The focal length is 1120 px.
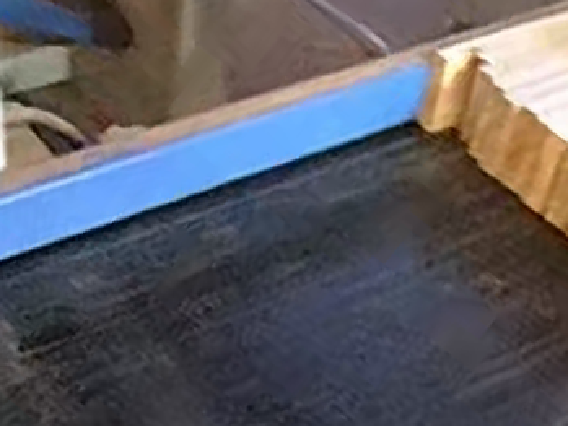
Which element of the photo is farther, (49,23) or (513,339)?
(49,23)

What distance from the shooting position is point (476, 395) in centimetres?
80.7

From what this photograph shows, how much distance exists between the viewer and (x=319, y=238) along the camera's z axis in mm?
910

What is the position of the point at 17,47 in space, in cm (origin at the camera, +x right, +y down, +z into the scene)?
(-46.9, -29.0, 195.5)

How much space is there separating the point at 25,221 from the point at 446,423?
1.120 ft

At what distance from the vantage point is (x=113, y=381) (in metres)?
0.768

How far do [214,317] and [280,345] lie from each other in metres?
0.053

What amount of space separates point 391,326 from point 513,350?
3.61 inches

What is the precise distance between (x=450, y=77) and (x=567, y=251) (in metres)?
0.191

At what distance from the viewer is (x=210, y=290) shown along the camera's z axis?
33.05 inches

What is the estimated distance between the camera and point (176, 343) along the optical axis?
0.795 meters

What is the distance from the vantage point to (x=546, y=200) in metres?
0.960

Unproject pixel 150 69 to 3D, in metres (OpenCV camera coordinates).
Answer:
(-0.251, -0.271, 2.101)

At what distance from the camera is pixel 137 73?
210.3cm

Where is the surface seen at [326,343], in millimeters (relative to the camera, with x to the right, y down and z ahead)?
(31, 96, 820)

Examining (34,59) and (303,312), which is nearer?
(303,312)

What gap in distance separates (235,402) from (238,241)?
0.166m

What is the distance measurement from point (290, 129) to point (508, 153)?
0.622 ft

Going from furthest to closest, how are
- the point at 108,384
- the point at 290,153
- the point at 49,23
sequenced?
1. the point at 49,23
2. the point at 290,153
3. the point at 108,384

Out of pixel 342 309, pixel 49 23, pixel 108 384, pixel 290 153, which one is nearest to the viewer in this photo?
pixel 108 384

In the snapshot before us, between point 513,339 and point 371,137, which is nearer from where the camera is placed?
point 513,339

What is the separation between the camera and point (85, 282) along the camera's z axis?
0.826 meters

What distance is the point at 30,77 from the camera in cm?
200.4
